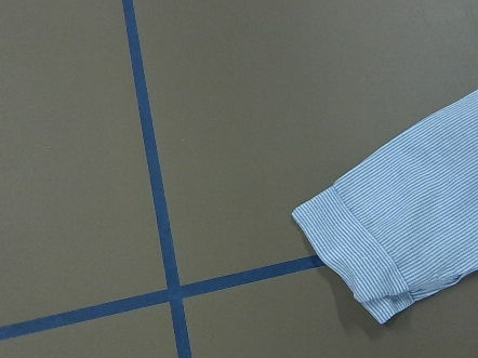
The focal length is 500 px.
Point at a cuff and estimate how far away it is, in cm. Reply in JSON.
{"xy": [345, 246], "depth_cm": 40.3}
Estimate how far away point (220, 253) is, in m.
0.407
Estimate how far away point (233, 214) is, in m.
0.418
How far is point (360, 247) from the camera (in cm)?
39.9
